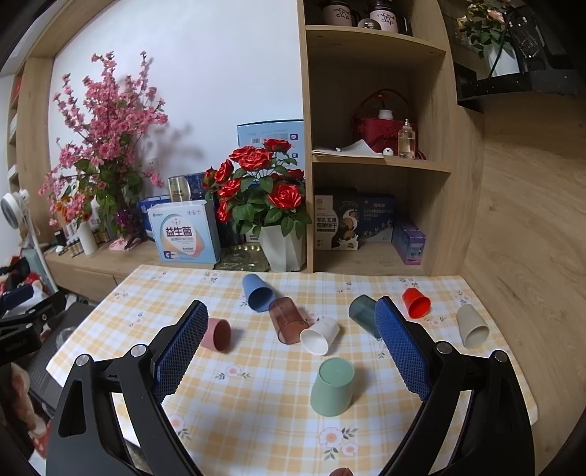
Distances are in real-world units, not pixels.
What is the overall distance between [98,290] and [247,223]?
0.998 meters

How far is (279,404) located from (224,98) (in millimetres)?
1074

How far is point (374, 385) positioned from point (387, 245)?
672 millimetres

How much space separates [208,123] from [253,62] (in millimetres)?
347

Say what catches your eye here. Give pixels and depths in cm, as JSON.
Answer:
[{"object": "light green cup", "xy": [332, 386], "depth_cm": 26.3}]

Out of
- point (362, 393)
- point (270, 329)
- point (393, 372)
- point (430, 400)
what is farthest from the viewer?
point (270, 329)

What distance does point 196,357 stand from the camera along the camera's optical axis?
1.373 feet

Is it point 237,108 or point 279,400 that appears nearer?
point 279,400

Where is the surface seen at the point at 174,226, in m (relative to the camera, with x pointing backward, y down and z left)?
(-0.786, -0.064, 0.437)

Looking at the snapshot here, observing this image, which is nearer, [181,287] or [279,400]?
[279,400]

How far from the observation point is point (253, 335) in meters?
0.484

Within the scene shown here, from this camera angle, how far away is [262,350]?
44.4 centimetres

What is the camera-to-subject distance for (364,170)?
87.4cm

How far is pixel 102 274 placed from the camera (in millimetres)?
826

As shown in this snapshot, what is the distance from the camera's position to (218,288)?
653 millimetres

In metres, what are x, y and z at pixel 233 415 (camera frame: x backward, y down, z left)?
(-0.301, 0.298, 0.096)

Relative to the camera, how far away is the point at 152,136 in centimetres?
92.1

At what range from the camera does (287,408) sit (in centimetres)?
31.8
